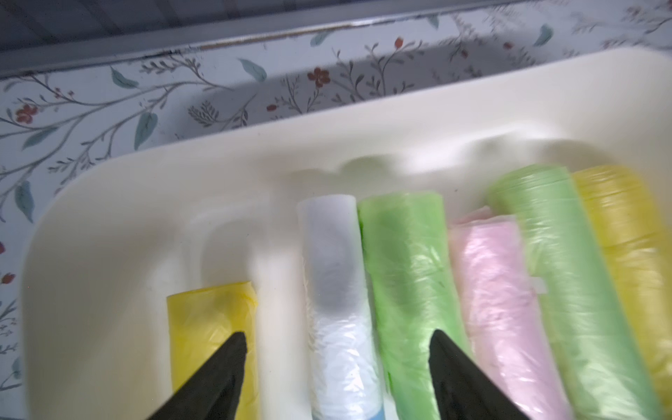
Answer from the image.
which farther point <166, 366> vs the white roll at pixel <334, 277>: Point <166, 366>
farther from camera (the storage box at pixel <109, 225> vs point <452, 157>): Point <452, 157>
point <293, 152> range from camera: 0.147 m
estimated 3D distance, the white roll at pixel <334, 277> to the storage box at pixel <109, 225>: 0.130 m
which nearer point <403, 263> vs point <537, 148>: Point <403, 263>
